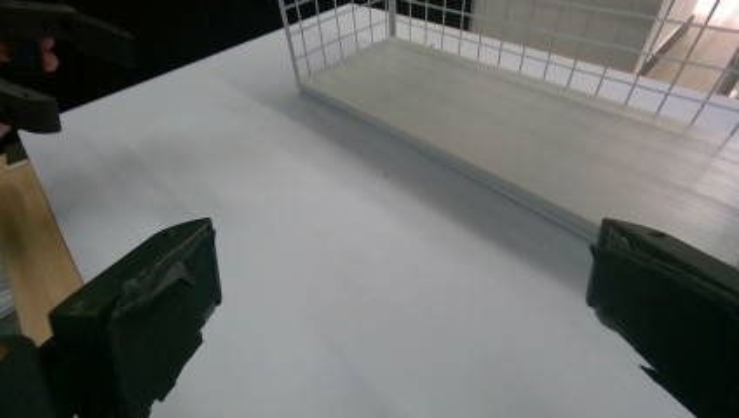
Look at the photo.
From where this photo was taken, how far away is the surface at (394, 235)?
~27 cm
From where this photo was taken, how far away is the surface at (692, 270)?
~7 cm
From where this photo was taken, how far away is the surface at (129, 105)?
~44 cm
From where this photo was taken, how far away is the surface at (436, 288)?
~23 cm
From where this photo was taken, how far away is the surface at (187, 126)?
~40 cm
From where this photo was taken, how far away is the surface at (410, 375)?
~20 cm
